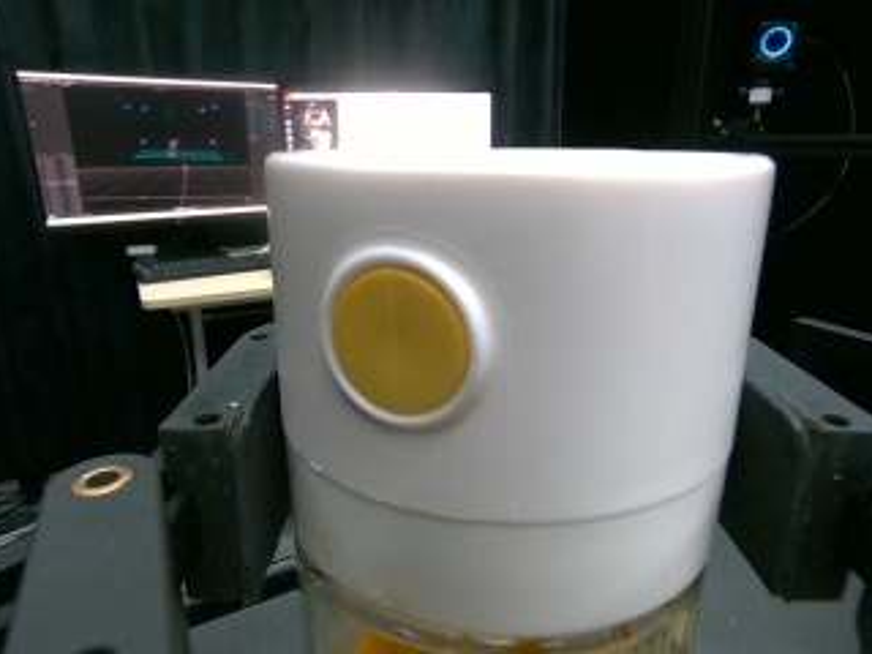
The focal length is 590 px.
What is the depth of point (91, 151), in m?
1.40
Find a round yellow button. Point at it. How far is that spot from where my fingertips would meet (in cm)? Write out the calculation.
Where the fingertips would meet: at (481, 367), depth ≈ 11.4 cm
Round yellow button: at (399, 339), depth ≈ 5.9 cm
Forward = object depth − fingertip depth = 5.9 − 11.4 = -5.5 cm
Right of the fingertips ≈ -1.3 cm
Down from the fingertips ≈ -0.6 cm
Total distance = √(forward² + right² + down²) = √((-5.5)² + (-1.3)² + (-0.6)²) = 5.7 cm
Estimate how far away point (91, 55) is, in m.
1.49
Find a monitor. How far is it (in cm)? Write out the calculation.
Pixel: (151, 145)
Opposite edges: (149, 77), (149, 222)
Apparent size = 222 − 77 = 145 px
Physical size ≈ 34.7 cm
Depth = focal length × physical size ÷ apparent size = 590 × 34.7 ÷ 145 = 141.2 cm
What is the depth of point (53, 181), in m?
1.37
